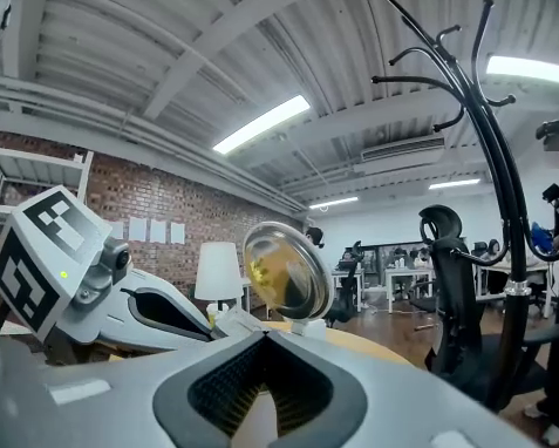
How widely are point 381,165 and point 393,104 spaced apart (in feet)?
4.205

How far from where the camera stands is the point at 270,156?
2704 millimetres

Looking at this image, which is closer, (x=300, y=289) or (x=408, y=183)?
(x=300, y=289)

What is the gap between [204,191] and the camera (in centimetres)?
280.3

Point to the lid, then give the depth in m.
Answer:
(284, 267), 0.178 m

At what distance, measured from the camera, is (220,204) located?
10.059ft

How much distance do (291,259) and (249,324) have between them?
7.8 cm

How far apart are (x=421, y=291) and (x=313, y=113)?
352.1cm

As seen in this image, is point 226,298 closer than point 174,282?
Yes

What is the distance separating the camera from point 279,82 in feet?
5.729

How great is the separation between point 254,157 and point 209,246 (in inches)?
102.70

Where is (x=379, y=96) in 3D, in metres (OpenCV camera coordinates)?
(1.248, -1.624, 1.869)

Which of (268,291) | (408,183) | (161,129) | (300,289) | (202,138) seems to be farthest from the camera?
(408,183)

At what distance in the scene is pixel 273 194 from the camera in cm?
391.0

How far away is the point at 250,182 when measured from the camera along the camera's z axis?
324.0cm

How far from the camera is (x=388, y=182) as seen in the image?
408.7 centimetres

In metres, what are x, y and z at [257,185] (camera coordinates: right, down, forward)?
(-0.425, -0.740, 3.404)

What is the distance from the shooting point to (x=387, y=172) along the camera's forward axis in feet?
10.753
